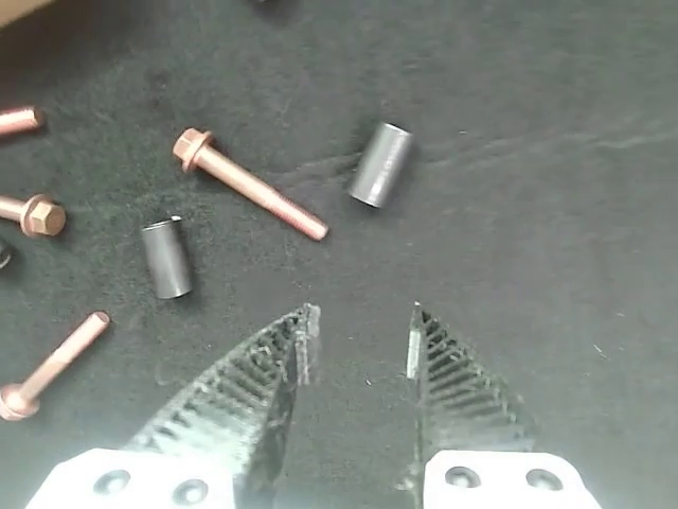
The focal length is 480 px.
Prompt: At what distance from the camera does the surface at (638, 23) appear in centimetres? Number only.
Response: 19.9

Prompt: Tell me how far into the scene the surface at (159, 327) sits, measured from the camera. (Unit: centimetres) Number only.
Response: 25.0

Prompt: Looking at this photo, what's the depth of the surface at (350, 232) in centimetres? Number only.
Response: 23.0

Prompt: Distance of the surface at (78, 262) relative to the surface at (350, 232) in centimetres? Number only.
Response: 13.9

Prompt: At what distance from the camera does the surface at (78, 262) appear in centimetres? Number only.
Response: 24.6

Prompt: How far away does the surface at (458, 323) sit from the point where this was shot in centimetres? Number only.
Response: 23.5

